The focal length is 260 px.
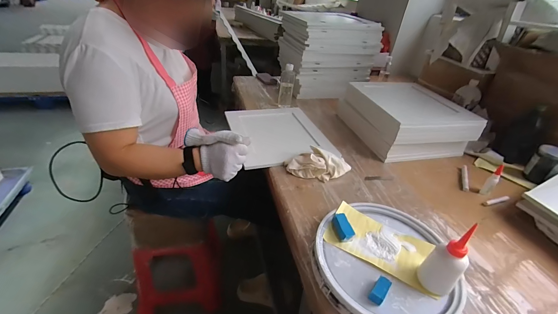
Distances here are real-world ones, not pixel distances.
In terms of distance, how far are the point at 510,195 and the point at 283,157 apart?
66.3 centimetres

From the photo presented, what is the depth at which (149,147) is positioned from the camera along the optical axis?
0.617 m

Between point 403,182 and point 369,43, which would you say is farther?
point 369,43

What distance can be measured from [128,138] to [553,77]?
128.3 centimetres

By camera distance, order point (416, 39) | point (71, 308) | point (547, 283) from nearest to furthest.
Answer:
point (547, 283), point (71, 308), point (416, 39)

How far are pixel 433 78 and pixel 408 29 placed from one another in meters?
0.530

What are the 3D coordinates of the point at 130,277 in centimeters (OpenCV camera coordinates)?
(-72.2, 58.7, 127.9)

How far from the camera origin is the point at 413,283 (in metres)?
0.517

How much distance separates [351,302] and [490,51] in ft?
3.604

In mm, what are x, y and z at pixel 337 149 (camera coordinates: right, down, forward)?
(202, -25, 903)

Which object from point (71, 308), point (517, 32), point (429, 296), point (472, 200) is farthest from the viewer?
point (71, 308)

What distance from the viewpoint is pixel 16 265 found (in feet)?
4.180

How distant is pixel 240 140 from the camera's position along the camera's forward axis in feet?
1.995

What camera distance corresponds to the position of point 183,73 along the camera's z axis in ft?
2.379

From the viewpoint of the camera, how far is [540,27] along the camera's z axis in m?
0.941

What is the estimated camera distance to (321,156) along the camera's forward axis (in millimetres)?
790

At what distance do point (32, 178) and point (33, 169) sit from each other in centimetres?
5.4

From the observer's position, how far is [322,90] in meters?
1.315

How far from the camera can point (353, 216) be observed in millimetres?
634

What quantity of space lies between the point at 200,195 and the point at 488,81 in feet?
3.938

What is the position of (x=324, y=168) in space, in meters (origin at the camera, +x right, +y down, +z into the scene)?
(0.134, 0.033, 0.777)

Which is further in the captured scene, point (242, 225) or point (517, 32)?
point (242, 225)

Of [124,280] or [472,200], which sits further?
[124,280]
